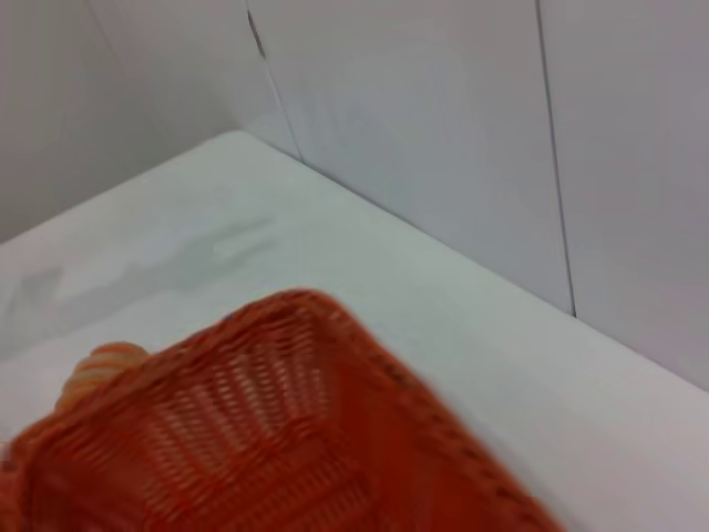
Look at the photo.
Would you say the spot at pixel [577, 298] sits under 700 mm away from the camera? -> Yes
Would you say the spot at pixel [171, 329] sits under 900 mm away from the camera? -> Yes
Would you say the spot at pixel [314, 115] sits under 320 mm away from the camera? -> No
